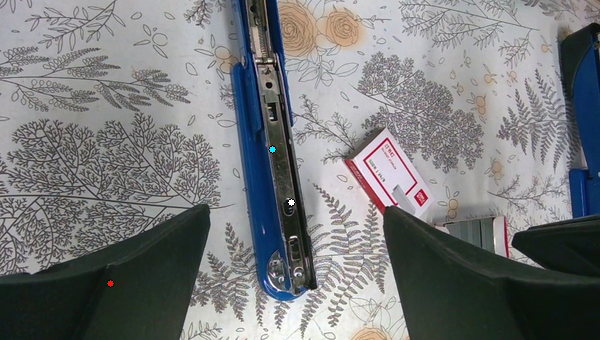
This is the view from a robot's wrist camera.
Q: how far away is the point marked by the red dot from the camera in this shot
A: It's about 7.3 centimetres away.
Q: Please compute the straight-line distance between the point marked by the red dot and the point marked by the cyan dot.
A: 11.2 centimetres or so.
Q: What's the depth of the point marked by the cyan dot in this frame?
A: Close to 17.3 centimetres.
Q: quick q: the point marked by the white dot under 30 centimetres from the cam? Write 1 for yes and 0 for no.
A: 1
